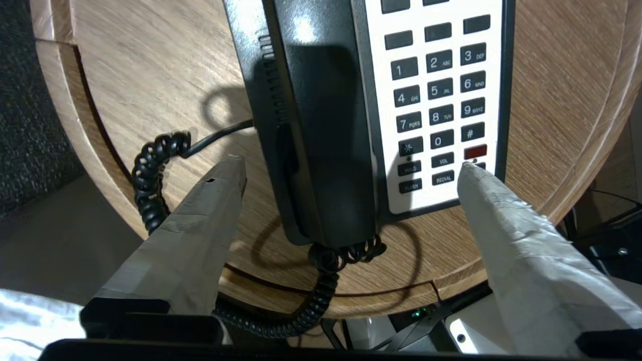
At what distance from the camera does the spot at (258, 328) appear?
[A] 12.6 cm
[B] 25.4 cm
Answer: B
What's the camera depth reading for the spot at (138, 170)?
[A] 12.8 cm
[B] 7.9 cm
[C] 33.6 cm
[D] 20.7 cm
Answer: D
Give me the direct distance from the spot at (65, 265) to the spot at (138, 170).
[A] 18.6 cm
[B] 35.4 cm
Answer: A
